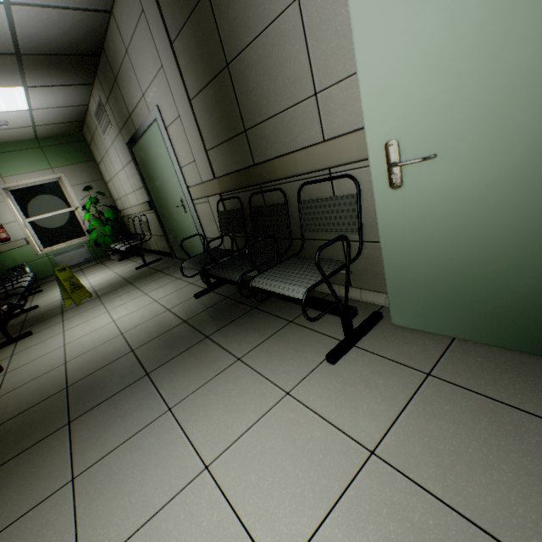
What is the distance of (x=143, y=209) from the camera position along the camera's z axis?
561cm

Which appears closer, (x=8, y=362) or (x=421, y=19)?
(x=421, y=19)

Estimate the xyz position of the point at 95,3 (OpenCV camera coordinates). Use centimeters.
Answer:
(-195, -297, 301)

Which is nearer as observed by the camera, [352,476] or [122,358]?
[352,476]

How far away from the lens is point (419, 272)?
143cm

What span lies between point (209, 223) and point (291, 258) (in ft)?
6.45

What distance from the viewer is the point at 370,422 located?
1.18 metres

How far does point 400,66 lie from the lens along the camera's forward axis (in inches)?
44.2

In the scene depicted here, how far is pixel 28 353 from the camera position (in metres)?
2.94

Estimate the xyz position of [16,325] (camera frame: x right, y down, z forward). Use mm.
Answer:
(-3819, 820, 4066)

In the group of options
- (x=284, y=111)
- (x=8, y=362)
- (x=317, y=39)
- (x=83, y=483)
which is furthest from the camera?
(x=8, y=362)

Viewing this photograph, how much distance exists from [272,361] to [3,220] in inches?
317

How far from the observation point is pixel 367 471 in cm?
101

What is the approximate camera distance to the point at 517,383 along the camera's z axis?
117 cm

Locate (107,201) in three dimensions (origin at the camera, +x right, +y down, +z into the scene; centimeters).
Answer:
(-461, -194, 763)

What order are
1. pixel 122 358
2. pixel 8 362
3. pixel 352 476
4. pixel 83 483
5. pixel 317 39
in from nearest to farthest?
1. pixel 352 476
2. pixel 83 483
3. pixel 317 39
4. pixel 122 358
5. pixel 8 362

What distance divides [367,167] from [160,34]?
2555mm

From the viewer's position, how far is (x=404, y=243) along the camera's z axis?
1426mm

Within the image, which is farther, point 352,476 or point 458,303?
point 458,303

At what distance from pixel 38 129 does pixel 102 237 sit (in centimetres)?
262

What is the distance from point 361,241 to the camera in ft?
5.59

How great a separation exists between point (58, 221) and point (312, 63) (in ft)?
26.3

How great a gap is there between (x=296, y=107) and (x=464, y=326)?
169 cm
